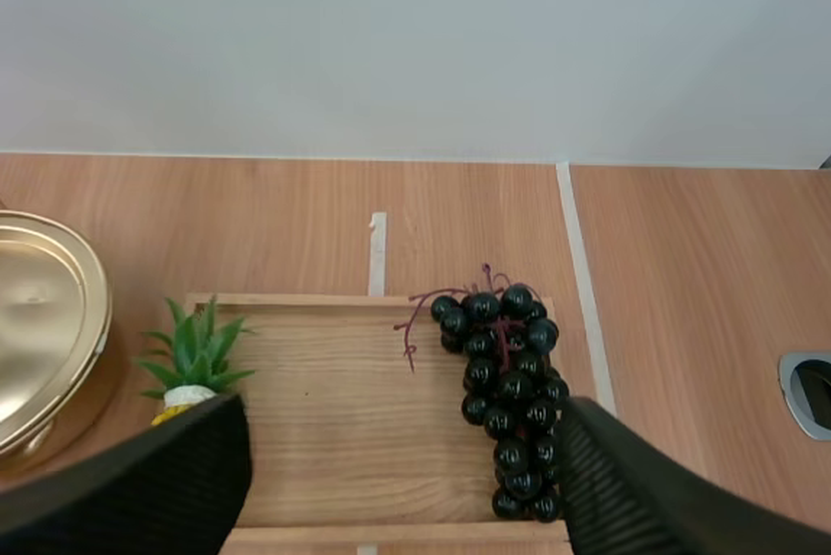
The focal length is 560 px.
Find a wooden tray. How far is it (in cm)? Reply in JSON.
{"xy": [368, 457], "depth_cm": 35.8}
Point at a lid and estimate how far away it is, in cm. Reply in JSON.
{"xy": [55, 302], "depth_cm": 33.0}
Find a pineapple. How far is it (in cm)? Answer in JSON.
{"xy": [194, 374], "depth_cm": 32.5}
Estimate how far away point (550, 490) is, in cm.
32.9
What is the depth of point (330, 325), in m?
0.403
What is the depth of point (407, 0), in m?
0.371
